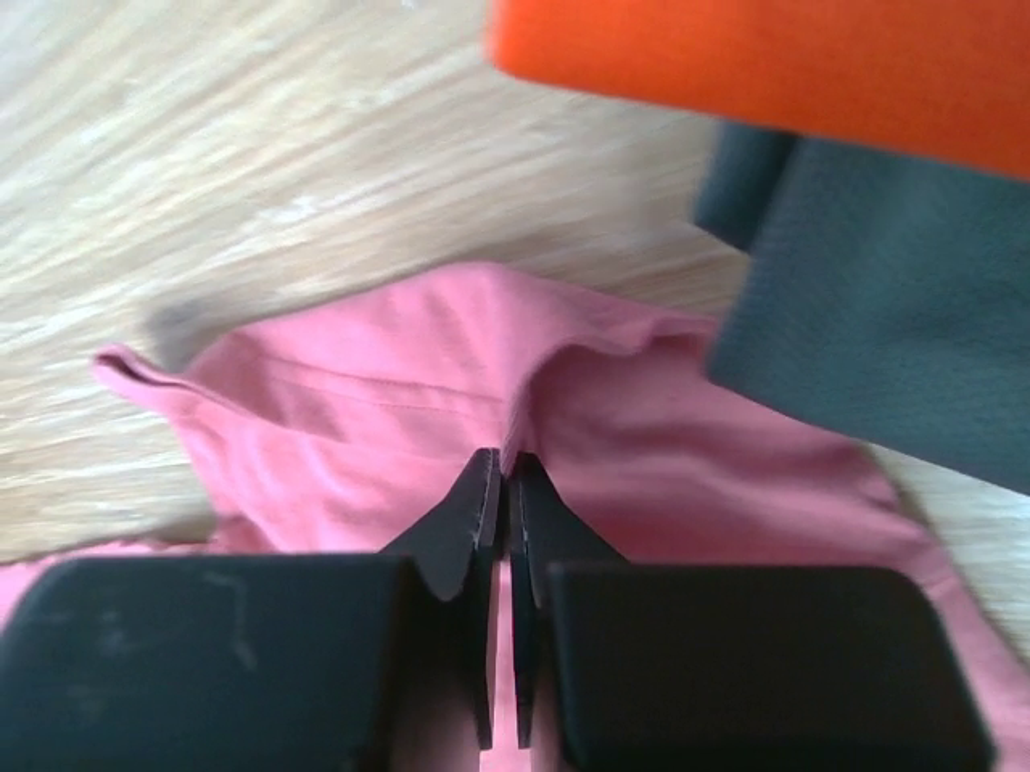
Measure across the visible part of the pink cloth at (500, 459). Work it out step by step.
Real span ≈ 24.5 cm
Edges: (96, 365), (951, 565)
Span in pixels = √((951 − 96)² + (565 − 365)²) = 878 px
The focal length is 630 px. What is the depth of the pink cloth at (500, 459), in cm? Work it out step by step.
Distance = focal length × real span / span in pixels = 630 × 24.5 / 878 = 17.6 cm
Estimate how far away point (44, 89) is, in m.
0.211
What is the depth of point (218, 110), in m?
0.180
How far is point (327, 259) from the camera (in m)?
0.178
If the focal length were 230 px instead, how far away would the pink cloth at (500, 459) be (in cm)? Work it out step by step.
Distance = focal length × real span / span in pixels = 230 × 24.5 / 878 = 6.4 cm
